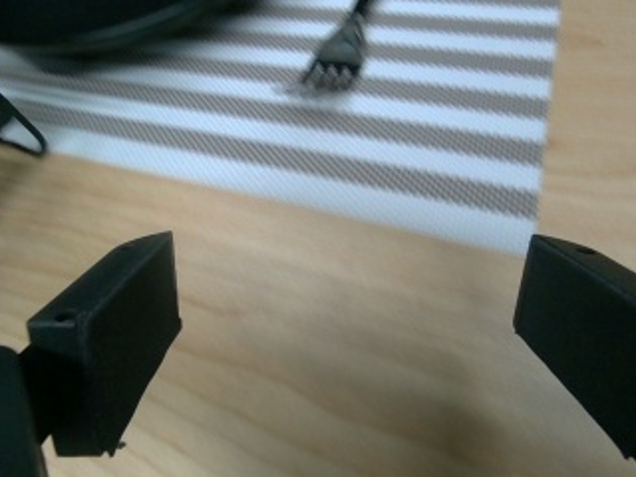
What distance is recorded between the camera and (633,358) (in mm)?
69

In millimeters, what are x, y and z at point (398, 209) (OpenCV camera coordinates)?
(28, -10, 153)

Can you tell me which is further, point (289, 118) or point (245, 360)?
point (289, 118)

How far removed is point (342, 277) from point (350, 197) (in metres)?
0.032

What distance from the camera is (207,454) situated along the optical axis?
0.404 ft

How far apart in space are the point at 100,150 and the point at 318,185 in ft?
0.337

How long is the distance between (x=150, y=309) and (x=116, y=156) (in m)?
0.129

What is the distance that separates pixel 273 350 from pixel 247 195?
61 millimetres

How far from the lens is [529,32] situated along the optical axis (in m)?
0.188

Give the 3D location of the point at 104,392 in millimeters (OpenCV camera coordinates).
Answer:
(-33, 24, 66)

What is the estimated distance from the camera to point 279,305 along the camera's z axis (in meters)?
0.142

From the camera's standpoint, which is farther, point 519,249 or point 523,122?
point 523,122

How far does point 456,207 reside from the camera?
151 mm

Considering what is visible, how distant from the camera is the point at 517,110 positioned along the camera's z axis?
0.168 metres

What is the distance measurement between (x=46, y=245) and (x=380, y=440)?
0.144 metres

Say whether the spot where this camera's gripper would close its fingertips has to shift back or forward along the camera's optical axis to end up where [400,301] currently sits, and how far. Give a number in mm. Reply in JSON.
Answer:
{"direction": "forward", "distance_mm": 25}

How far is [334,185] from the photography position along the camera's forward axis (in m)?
0.162

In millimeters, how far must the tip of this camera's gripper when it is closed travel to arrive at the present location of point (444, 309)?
43

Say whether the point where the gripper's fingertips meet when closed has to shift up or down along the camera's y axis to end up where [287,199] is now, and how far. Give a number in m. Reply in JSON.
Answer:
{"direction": "up", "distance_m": 0.021}

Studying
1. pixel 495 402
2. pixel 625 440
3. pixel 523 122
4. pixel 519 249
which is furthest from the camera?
pixel 523 122

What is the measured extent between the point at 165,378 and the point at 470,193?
119mm

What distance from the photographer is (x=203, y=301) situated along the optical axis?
0.146 metres

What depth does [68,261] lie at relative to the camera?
0.162 m

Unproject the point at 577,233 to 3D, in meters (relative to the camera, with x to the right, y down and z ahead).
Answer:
(0.083, -0.002, 0.141)

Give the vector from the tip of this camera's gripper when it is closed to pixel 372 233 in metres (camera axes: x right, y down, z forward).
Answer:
(0.014, -0.008, 0.038)

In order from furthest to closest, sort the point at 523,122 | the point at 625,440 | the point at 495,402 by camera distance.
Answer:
the point at 523,122
the point at 495,402
the point at 625,440

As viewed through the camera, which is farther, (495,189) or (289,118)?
(289,118)
